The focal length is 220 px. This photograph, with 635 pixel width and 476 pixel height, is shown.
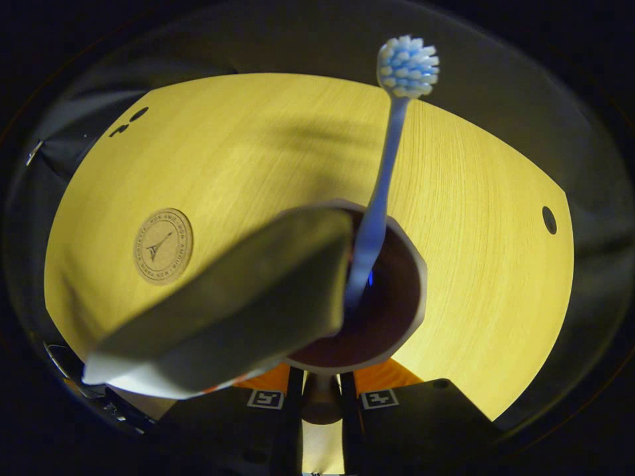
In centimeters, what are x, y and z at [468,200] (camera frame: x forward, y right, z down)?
(19.7, 17.4, -5.1)

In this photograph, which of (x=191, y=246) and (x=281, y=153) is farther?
(x=281, y=153)

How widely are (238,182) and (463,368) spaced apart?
338mm

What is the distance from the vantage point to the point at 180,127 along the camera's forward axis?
22.6 centimetres

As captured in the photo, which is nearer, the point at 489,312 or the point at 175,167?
the point at 489,312

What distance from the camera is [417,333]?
164 mm

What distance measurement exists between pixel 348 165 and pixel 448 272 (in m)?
0.158

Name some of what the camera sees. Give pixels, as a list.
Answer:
- cup [404,324]

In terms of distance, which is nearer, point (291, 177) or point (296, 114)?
point (291, 177)

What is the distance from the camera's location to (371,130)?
0.219 meters

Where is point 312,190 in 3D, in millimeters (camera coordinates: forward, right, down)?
(200, -5, -52)

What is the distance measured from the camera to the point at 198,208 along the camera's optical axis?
0.634ft

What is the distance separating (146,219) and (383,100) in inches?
14.15

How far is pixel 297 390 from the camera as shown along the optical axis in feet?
0.228

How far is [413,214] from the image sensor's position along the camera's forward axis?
193mm

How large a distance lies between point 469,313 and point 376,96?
33.8cm

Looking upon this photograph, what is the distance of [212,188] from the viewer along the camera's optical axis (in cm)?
19.9

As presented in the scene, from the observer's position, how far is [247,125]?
22.1 centimetres
